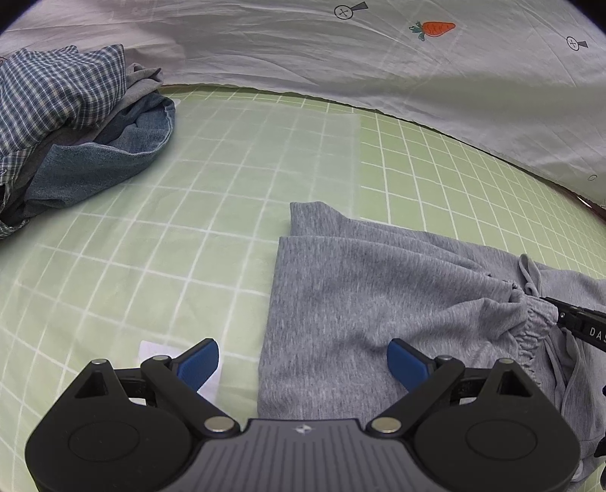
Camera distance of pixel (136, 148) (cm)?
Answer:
About 25.3 centimeters.
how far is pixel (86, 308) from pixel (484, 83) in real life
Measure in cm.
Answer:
About 59.5 centimeters.
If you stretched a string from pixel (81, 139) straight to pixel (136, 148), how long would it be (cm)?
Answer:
About 7.5 centimeters.
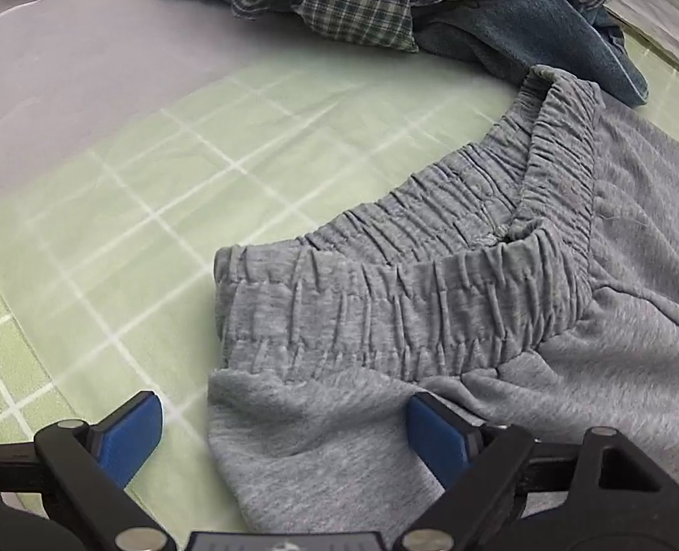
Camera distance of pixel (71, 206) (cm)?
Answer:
About 19.8 centimeters.
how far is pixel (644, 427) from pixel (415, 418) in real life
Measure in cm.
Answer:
About 9.0 centimeters.
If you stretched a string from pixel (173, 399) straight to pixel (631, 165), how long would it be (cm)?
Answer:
About 27.9 centimeters.
